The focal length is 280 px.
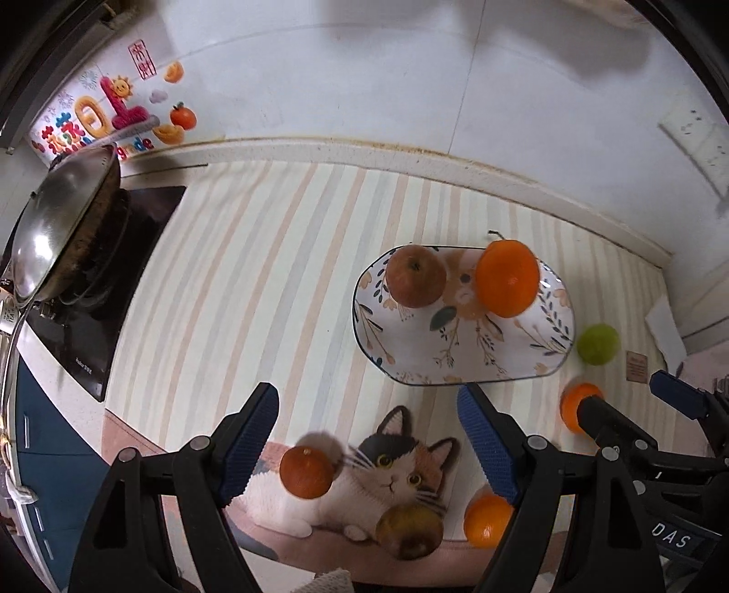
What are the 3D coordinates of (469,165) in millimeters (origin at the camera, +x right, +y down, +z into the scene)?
(149, -209, 348)

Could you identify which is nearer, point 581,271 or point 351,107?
point 351,107

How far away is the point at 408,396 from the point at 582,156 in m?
0.403

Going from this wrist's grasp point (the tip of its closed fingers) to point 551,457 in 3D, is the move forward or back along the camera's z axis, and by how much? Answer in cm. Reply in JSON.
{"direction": "back", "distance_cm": 6.9}

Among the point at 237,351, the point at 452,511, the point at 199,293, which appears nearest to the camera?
the point at 452,511

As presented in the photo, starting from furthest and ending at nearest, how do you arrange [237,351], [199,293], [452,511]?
[199,293], [237,351], [452,511]

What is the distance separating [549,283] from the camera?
0.310 m

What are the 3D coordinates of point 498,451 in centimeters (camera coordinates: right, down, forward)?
(4.2, 4.5, 7.4)

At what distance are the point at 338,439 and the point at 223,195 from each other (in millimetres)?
400

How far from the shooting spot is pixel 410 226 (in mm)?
360

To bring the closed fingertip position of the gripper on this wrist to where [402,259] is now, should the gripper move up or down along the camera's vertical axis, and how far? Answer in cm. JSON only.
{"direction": "up", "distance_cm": 8.4}

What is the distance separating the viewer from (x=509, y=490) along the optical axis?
0.061 meters

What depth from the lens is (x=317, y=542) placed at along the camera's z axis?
0.754 feet

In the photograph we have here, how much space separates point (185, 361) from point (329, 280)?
21.6cm

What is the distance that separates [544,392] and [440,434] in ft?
0.473

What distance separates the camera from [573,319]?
28.4 centimetres

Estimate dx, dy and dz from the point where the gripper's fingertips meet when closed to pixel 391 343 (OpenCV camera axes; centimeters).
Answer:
(2.7, 0.1, 16.7)

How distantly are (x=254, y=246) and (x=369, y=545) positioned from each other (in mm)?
400

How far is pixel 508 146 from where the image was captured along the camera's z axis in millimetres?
302

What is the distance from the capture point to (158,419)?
273 millimetres

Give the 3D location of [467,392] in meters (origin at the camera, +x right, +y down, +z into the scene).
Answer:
(0.042, 0.034, 0.107)

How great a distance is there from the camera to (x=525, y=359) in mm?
288

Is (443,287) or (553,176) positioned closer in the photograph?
(443,287)

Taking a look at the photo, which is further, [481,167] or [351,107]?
[481,167]

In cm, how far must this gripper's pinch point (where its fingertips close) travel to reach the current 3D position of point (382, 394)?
17.0

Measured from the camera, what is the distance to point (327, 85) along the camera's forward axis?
0.896 feet

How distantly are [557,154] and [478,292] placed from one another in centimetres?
24.5
